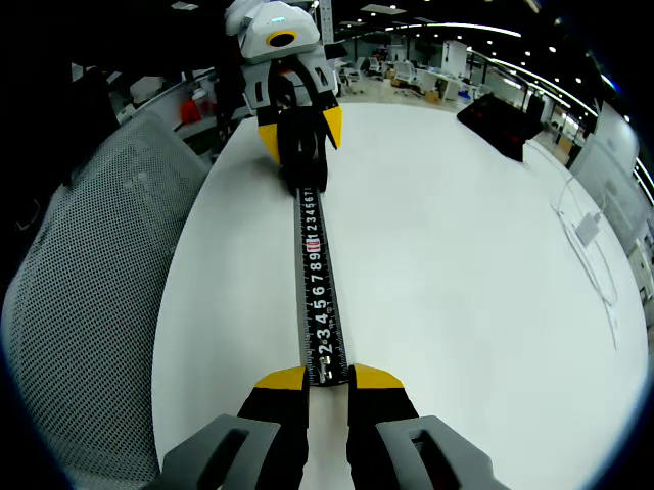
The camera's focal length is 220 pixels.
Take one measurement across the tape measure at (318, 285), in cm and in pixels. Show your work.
True size: about 2.6 cm
Endpoints: (298, 289), (334, 283)
Size in pixels = sqrt((334 - 298)^2 + (289 - 283)^2) = 36 px
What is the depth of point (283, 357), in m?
0.130
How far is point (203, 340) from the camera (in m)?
0.137
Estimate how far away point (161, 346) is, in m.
0.132
